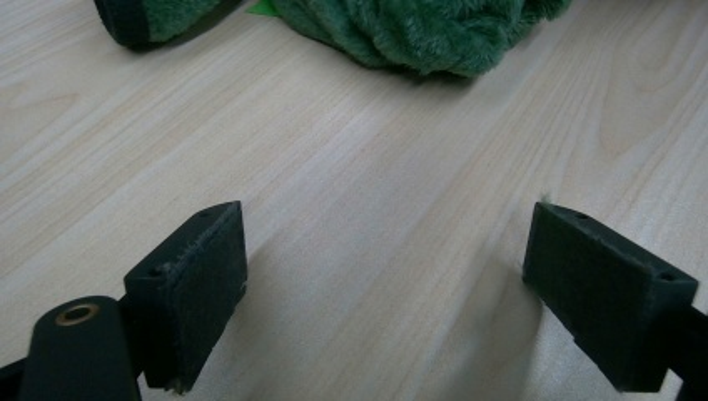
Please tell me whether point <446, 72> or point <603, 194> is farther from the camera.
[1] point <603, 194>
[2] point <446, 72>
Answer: 2
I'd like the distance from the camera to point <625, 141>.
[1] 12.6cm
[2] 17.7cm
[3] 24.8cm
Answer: 1
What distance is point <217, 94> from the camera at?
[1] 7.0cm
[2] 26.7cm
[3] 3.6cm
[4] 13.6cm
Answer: 4
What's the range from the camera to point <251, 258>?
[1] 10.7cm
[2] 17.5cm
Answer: 1
